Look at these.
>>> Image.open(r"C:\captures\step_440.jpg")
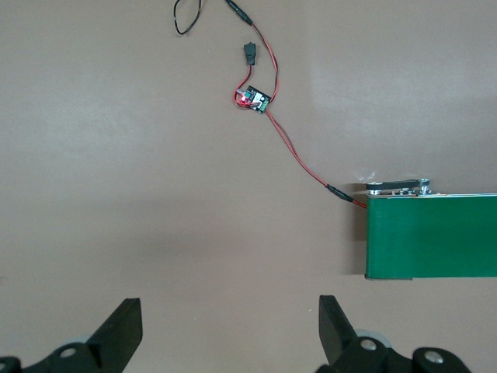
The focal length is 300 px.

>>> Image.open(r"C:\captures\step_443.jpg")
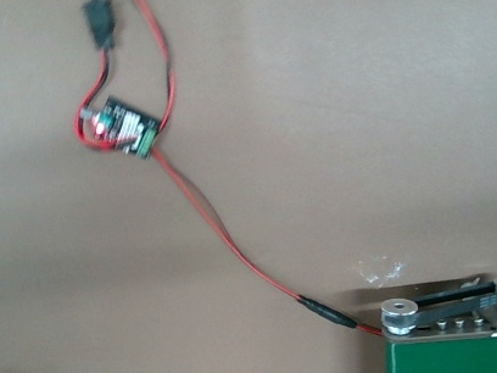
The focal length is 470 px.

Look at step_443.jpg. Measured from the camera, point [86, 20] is 38 centimetres away.
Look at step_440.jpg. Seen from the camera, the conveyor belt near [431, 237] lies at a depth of 53 centimetres.
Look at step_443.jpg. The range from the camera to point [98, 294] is 43 centimetres.
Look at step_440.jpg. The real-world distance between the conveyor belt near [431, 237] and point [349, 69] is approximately 34 centimetres.
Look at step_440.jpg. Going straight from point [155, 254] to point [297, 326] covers 34 centimetres.
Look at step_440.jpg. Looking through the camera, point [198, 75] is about 58 centimetres away.
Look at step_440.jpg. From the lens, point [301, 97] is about 57 centimetres away.
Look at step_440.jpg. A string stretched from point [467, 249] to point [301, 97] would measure 40 centimetres.
